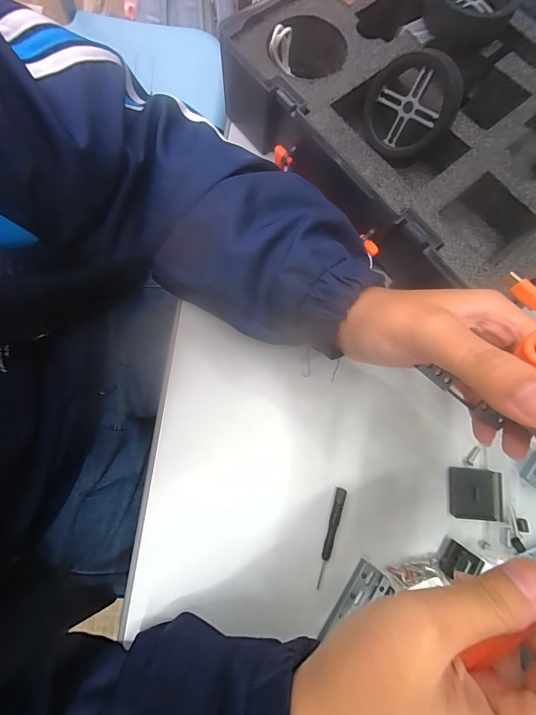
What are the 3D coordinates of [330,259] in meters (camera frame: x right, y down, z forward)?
(0.039, -0.061, 0.191)

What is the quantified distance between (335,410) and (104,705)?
23.6cm

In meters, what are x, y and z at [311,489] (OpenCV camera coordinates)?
(0.034, 0.103, 0.263)

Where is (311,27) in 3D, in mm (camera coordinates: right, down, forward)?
(37, -277, 240)

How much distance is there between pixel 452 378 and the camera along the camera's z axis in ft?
0.583

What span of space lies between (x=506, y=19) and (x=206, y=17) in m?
0.885

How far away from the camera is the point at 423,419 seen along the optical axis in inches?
11.01

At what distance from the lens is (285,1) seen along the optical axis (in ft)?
0.759

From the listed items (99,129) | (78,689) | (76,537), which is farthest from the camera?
(76,537)

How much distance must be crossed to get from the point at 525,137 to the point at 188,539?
1.468 ft

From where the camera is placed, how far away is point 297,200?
8.10 inches

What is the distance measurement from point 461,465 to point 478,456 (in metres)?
0.016

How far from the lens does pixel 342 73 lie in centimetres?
22.7

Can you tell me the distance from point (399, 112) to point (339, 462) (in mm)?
280

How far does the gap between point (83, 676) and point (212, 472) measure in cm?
14.5

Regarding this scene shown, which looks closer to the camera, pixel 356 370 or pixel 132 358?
pixel 356 370

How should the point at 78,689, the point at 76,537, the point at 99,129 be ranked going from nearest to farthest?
the point at 99,129 → the point at 78,689 → the point at 76,537

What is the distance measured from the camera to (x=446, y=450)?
0.278 meters

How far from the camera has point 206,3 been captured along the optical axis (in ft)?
2.341

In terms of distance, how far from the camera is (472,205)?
0.815 ft

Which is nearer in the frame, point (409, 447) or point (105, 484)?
point (409, 447)

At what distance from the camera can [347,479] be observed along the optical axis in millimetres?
268

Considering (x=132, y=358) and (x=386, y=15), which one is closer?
(x=386, y=15)
